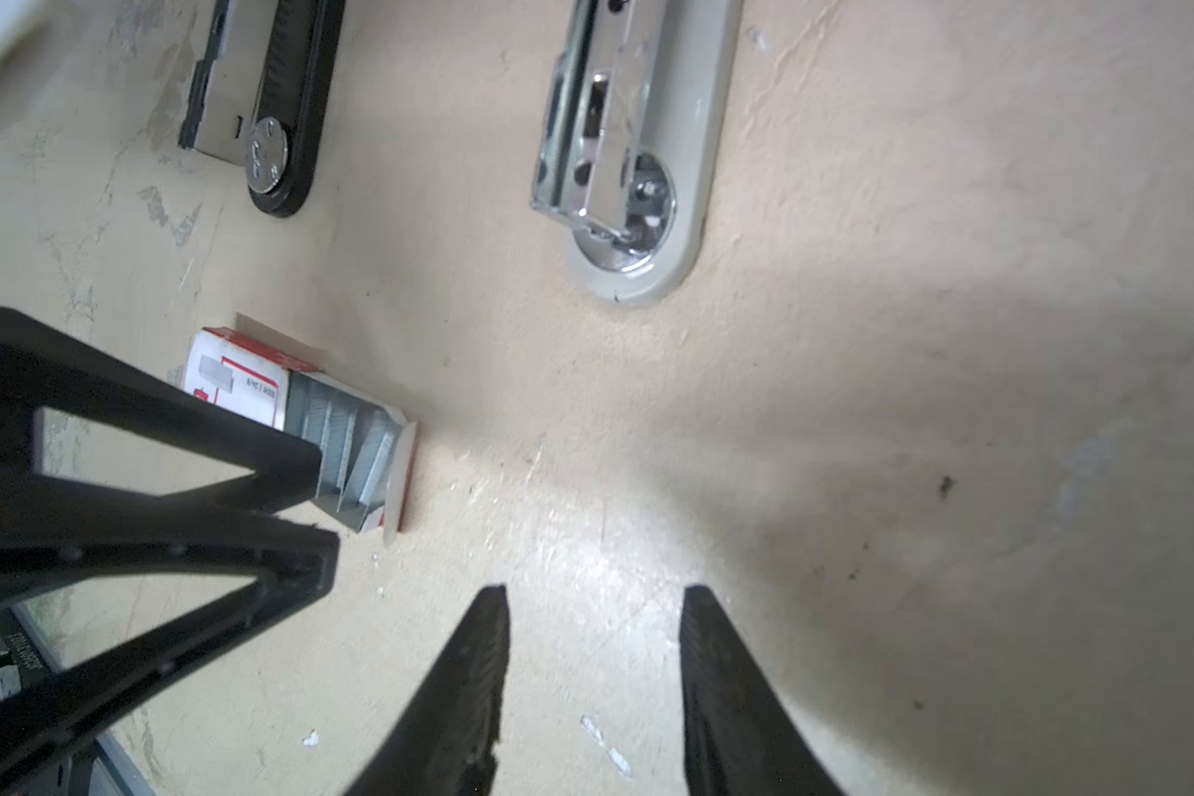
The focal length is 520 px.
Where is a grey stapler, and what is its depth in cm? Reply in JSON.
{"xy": [639, 108], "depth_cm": 11.3}
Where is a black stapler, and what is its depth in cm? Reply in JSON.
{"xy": [278, 29], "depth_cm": 20.0}
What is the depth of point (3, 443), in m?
0.112
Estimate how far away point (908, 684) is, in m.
0.101
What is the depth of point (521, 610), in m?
0.148
